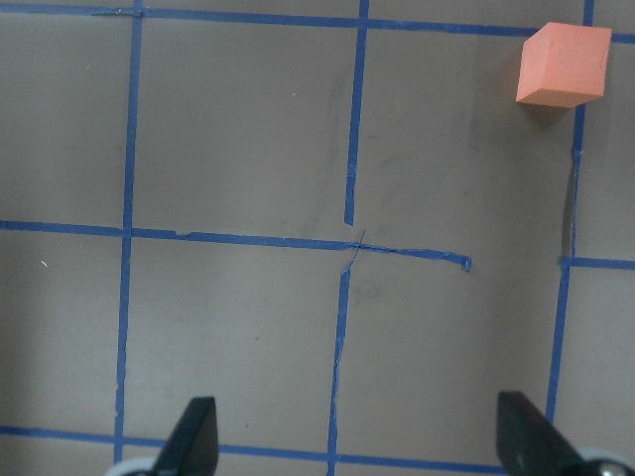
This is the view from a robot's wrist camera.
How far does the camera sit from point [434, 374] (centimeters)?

50.9 cm

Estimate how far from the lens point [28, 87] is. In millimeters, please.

504 mm

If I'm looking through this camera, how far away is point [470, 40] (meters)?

0.487 m

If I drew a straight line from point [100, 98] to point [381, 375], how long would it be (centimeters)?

43.3 cm

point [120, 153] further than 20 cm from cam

Yep

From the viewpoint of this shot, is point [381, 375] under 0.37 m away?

Nope

